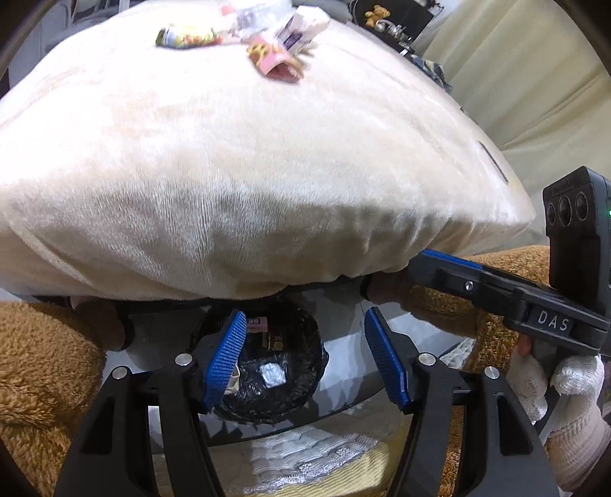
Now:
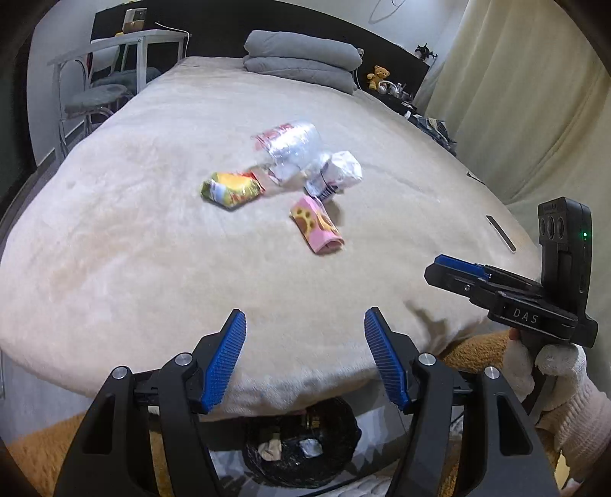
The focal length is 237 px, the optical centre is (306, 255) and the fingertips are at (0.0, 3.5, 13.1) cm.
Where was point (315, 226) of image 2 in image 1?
[268, 52]
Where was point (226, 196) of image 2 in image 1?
[177, 38]
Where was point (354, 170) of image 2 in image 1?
[319, 17]
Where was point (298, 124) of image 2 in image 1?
out of view
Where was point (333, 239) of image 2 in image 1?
[285, 62]
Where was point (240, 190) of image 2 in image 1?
[193, 35]
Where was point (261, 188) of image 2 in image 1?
[218, 37]
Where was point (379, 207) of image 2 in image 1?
[353, 75]
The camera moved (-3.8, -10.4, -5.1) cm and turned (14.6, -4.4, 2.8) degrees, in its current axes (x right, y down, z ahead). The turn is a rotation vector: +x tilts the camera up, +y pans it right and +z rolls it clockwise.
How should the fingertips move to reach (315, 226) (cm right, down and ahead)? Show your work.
Same point in image 1: (268, 52)
Lens distortion: too large to triangulate
Estimated depth: about 24.3 cm
Right of the camera = (x - centre x) * depth / focal length = (315 - 306) * 24.3 / 237 = 0.9 cm
Down from the camera = (y - centre y) * depth / focal length = (226 - 255) * 24.3 / 237 = -3.0 cm
From the fingertips = (right, down, depth) - fingertips = (0.9, -3.0, 24.3) - (0.0, 3.5, 13.1) = (0.9, -6.5, 11.2) cm
If I closed now, would that point be between the fingertips? no
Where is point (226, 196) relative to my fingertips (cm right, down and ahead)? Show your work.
Same point in image 1: (177, 38)
Lens distortion: too large to triangulate
Estimated depth: about 23.5 cm
Right of the camera: about -8.6 cm
Down from the camera: about -6.3 cm
From the fingertips = (right, down, depth) - fingertips = (-8.6, -6.3, 23.5) - (0.0, 3.5, 13.1) = (-8.6, -9.8, 10.4) cm
If I closed now, would that point be between the fingertips? no
